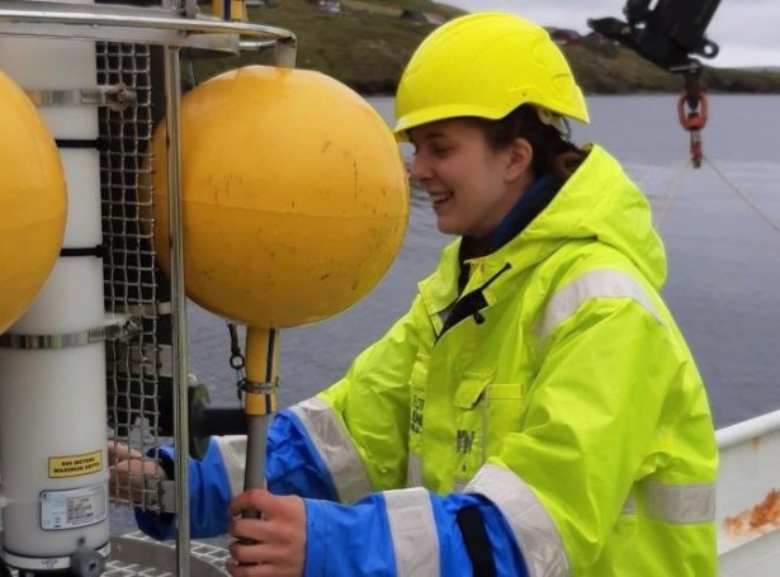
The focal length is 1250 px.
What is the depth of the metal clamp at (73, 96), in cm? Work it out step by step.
Edge pixels: (29, 97), (136, 97)
Real size ≈ 14.8 cm
Size in the image = 136 − 29 = 107 px
Distance from the camera = focal length × real size / size in the image = 1250 × 14.8 / 107 = 172.9 cm
